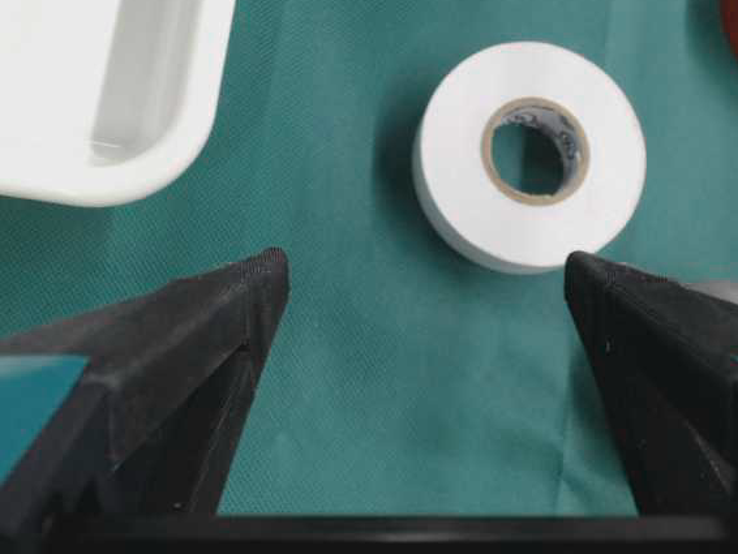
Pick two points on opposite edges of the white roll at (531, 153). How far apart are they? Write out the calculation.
Actual span ~ 7.7 cm
Edge pixels: (420, 202), (632, 110)
Span in the image = sqrt((632 - 420)**2 + (202 - 110)**2) = 231 px
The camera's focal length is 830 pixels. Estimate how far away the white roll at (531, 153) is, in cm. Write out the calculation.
Distance = focal length * actual span / span in the image = 830 * 7.7 / 231 = 27.7 cm
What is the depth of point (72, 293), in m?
0.25
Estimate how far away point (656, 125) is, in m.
0.30
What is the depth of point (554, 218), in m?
0.27
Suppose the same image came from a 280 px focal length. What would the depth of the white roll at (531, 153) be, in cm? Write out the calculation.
Distance = focal length * actual span / span in the image = 280 * 7.7 / 231 = 9.3 cm
